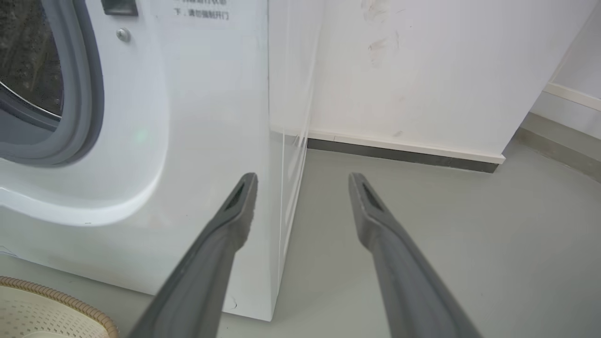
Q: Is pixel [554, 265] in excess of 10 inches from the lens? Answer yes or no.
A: Yes.
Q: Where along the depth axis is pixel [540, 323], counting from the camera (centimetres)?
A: 44.2 centimetres.
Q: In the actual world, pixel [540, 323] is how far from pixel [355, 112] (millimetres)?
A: 697 millimetres.
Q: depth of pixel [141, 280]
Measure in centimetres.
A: 37.4 centimetres.
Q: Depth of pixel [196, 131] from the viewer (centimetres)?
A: 16.8 centimetres.
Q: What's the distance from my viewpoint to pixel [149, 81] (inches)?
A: 6.7 inches.
